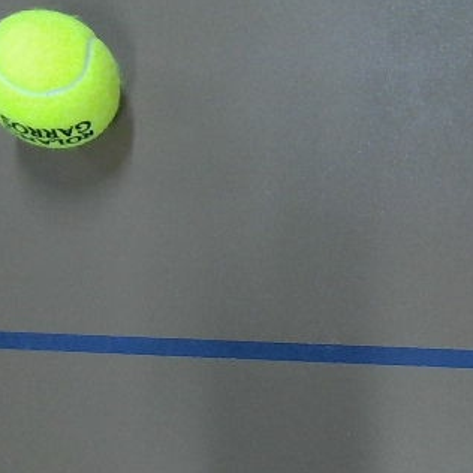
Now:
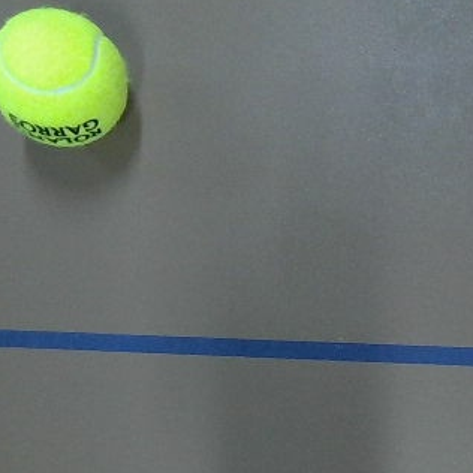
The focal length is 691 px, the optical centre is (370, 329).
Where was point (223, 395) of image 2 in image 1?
[215, 397]
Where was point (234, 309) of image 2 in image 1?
[226, 310]
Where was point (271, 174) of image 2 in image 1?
[263, 176]
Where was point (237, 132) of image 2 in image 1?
[229, 134]
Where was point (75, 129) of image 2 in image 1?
[67, 131]
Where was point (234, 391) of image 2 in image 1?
[225, 393]
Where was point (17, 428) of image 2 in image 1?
[8, 430]
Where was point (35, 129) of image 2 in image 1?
[27, 131]
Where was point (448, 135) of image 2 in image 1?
[439, 138]
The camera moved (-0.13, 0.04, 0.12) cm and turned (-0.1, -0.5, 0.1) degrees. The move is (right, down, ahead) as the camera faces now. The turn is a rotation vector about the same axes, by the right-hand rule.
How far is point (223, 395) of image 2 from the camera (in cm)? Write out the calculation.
In image 1: (215, 397)
Lens distortion: small
Without the rotation = (215, 397) rotated by (0.1, 0.5, -0.1) degrees = (221, 396)
Disparity in x = 221 − 223 = -2 px, too small to triangulate
Estimated depth ≈ 38.7 cm
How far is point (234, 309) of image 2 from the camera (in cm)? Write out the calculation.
In image 1: (226, 310)
Lens distortion: small
Without the rotation = (226, 310) rotated by (0.1, 0.5, -0.1) degrees = (232, 309)
Disparity in x = 232 − 234 = -2 px, too small to triangulate
Estimated depth ≈ 38.8 cm
